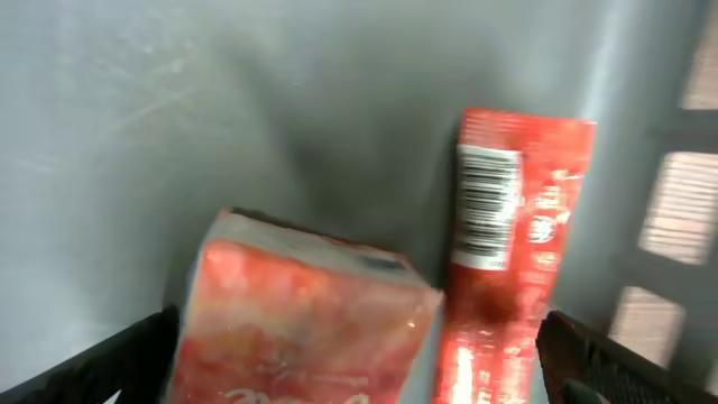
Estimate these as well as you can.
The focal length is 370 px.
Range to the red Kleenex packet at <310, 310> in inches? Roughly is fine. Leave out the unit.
3
